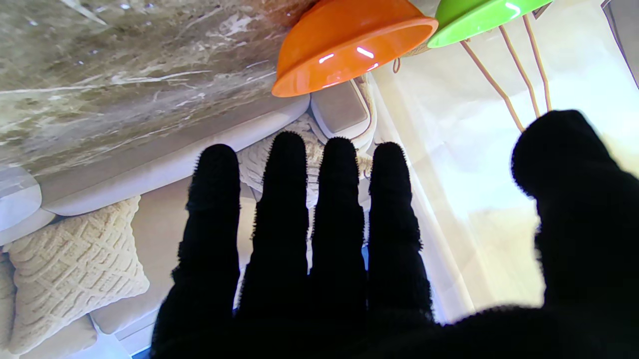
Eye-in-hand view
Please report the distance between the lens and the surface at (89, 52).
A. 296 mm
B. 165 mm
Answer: B. 165 mm
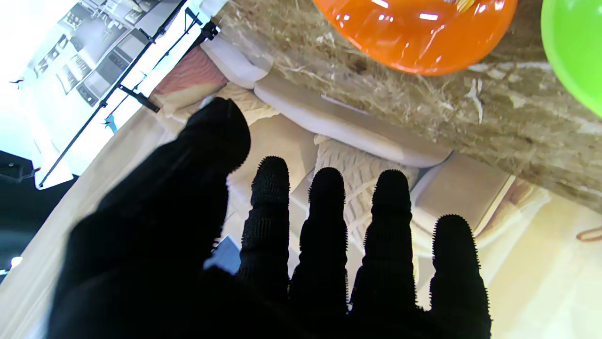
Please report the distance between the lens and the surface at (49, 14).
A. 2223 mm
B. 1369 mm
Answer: A. 2223 mm
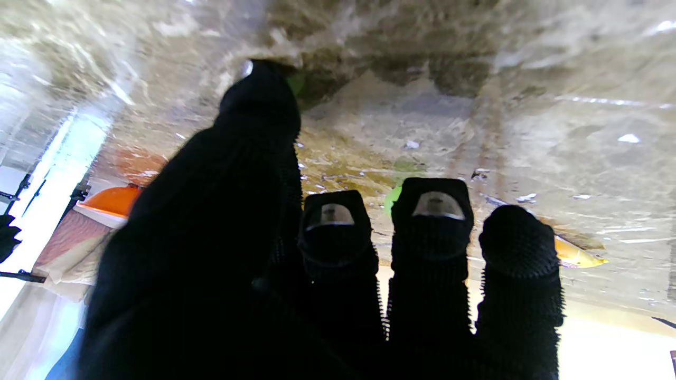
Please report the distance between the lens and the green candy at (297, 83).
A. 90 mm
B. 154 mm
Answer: A. 90 mm
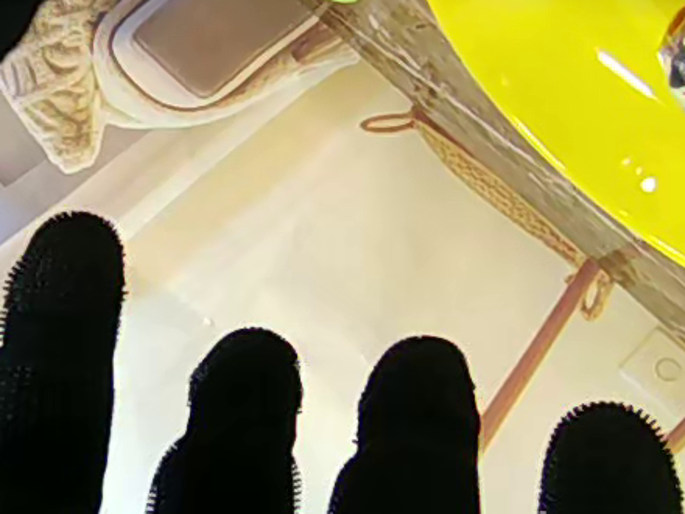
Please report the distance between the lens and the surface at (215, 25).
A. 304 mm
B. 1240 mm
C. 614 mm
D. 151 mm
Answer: C. 614 mm
